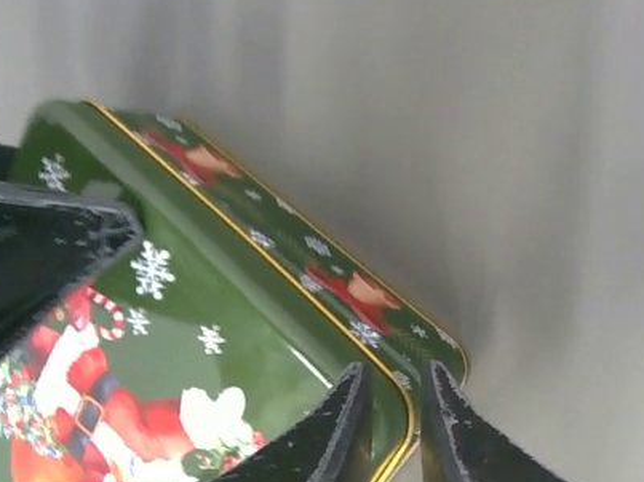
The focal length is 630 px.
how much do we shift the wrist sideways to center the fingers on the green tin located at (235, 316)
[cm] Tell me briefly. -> 4.7 cm left, approximately.
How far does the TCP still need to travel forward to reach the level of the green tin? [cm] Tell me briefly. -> 3.1 cm or so.
